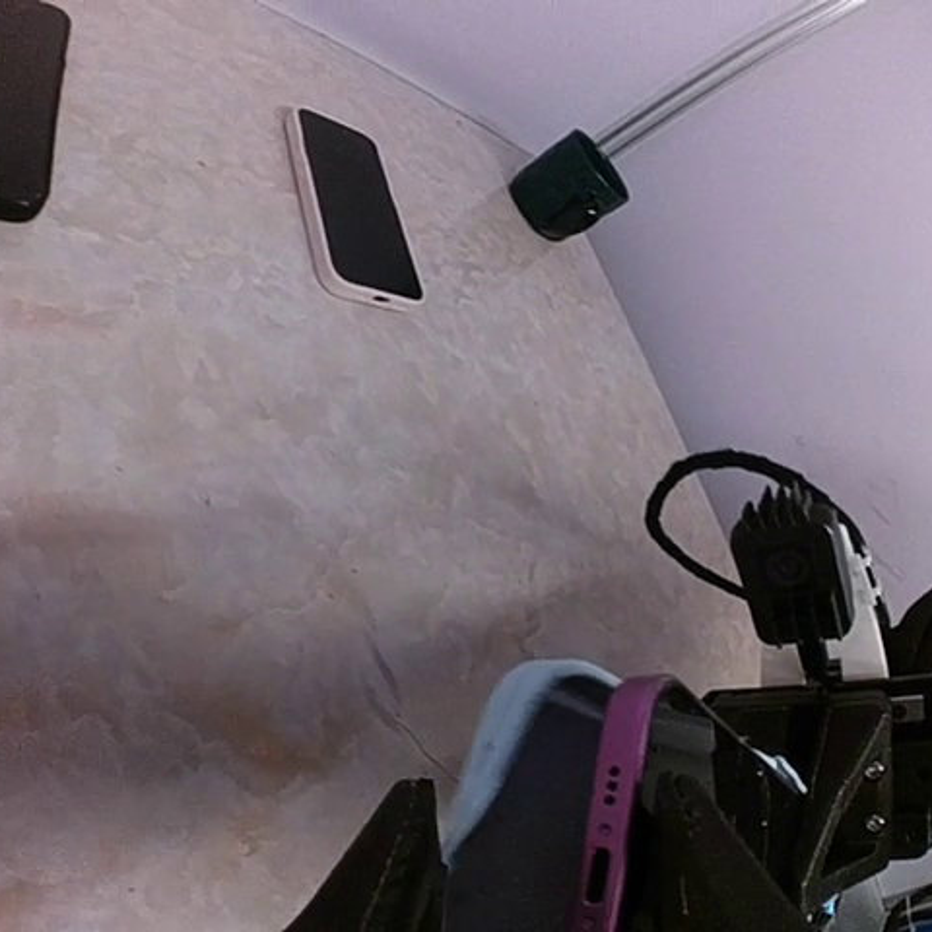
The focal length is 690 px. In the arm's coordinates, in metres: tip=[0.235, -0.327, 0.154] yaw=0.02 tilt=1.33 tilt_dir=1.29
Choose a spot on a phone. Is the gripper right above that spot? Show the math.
Phone: at (360, 247)
Spot straight below the gripper: (544, 806)
Offset right in the image ≈ 0.004 m
Offset up in the image ≈ 0.315 m
Image right, in the arm's axes = (cos(yaw), sin(yaw)) = (cos(0.02), sin(0.02)) = (1.000, 0.020)
Image up, in the arm's axes = (-sin(yaw), cos(yaw)) = (-0.020, 1.000)
Move = offset right · image right + offset up · image up = 0.004 · (1.000, 0.020) + 0.315 · (-0.020, 1.000) = (-0.002, 0.315) m
Target = tip + move = (0.235, -0.327) + (-0.002, 0.315) = (0.233, -0.012) m
Length of the move = √((-0.002)² + 0.315²) = 0.315 m
Lined up (within 0.02 m)? 0.315 ≥ 0.02, so no
